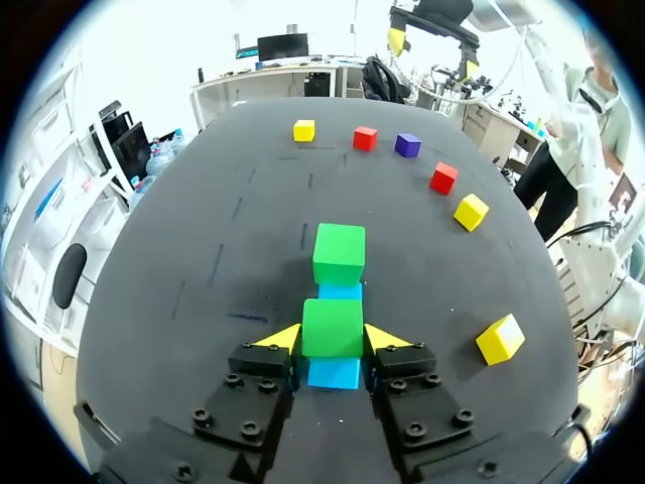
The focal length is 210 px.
How far off is the blue cubes seen at (334, 371) from the spot at (276, 233) (inches)? No need to be exact. Return JSON. -> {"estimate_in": 6}
Is the green cube seen at (334, 324) nearer than 6 in to the camera or not? Return JSON. -> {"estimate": true}
farther from camera: the spot at (509, 250) or the blue cubes seen at (334, 371)? Return JSON. -> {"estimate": "spot at (509, 250)"}
How far off is the spot at (283, 351) from the green cube seen at (334, 324) (inches)? No need to be exact. Return JSON. -> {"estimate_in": 1}
depth from camera for the spot at (284, 146)
Report lengths in inches. No need to be exact. Return JSON. -> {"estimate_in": 13}
does the spot at (312, 235) sit closer to the lens than the spot at (283, 351) does
Return JSON. -> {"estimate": false}
Let me know the depth of the spot at (311, 74). Report lengths in inches. No need to be exact. Return JSON. -> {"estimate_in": 70}
Guess how far the spot at (218, 106) is from the lens. Report lengths in inches. No need to be exact. Return JSON. -> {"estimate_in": 89}
